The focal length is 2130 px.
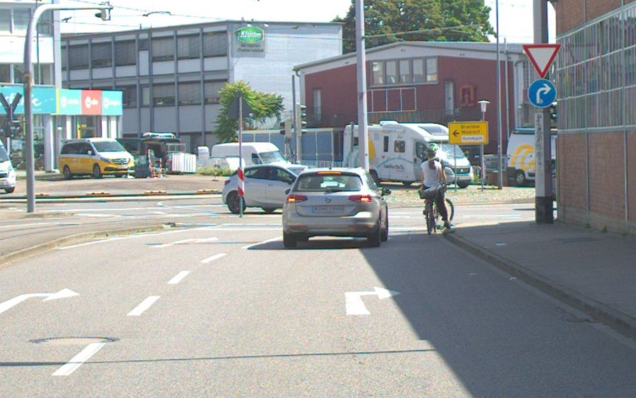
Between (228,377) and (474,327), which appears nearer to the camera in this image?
(228,377)

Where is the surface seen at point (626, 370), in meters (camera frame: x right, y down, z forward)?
(2.29, 1.26, 15.86)

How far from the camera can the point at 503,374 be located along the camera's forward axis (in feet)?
51.1

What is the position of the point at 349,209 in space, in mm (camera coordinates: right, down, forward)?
(573, 188, 38667)

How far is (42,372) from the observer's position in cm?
1586

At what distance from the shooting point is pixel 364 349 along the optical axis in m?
17.9

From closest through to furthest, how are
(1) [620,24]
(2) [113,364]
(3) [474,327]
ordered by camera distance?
1. (2) [113,364]
2. (3) [474,327]
3. (1) [620,24]

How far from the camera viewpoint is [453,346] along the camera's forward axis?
18.0 metres

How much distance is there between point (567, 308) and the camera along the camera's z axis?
22.4 metres

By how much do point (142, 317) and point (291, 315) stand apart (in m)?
1.51

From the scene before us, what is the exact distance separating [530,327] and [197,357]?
13.0 feet

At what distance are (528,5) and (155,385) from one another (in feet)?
98.8

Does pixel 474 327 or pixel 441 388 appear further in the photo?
pixel 474 327

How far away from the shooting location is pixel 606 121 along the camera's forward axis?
40795 mm

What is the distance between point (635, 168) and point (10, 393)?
2382 cm

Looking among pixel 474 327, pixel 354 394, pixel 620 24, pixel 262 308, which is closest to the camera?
pixel 354 394

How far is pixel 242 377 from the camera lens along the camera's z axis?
15.6 meters

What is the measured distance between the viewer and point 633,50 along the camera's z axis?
3668 centimetres

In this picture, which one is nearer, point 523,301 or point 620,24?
point 523,301

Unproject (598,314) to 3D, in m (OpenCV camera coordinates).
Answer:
(2.80, 1.15, 21.23)

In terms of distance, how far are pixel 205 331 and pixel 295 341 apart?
5.20 ft

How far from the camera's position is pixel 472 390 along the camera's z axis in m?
14.6

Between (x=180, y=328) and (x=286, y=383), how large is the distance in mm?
5019
